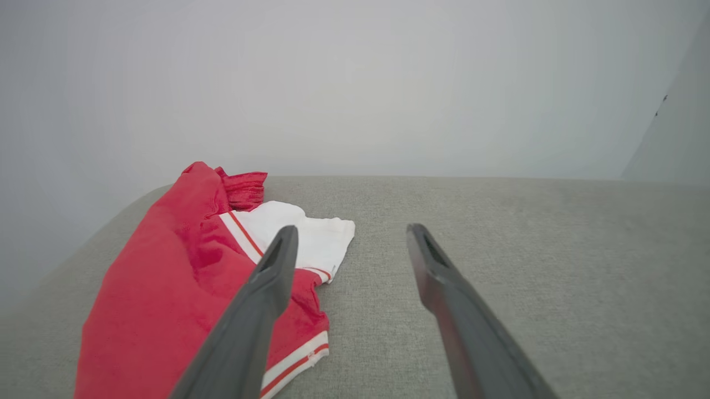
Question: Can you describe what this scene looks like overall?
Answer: A crumpled piece of fabric, mostly red with a white section and striped edges, lies on the left side of a plain grey surface. Two dark gripper fingers reach in from the bottom of the view, and a pale, bare wall stands behind the surface.

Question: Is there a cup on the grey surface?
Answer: No, there isn't one.

Question: What's the depth of the point near (166,288) in this frame? Tell me briefly.
Answer: The point near (166,288) sits about 20.1 cm away.

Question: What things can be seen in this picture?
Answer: Red and white fabric, two gripper fingers, a grey surface and a pale wall.

